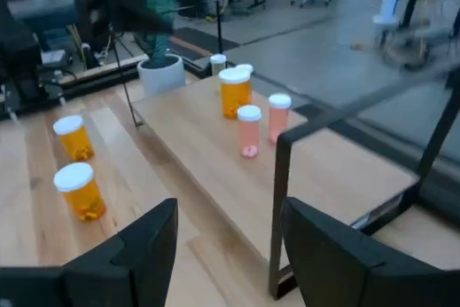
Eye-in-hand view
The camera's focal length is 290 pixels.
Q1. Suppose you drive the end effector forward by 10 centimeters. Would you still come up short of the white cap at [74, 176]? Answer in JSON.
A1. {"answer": true}

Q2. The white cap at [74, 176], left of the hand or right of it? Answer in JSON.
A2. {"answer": "left"}

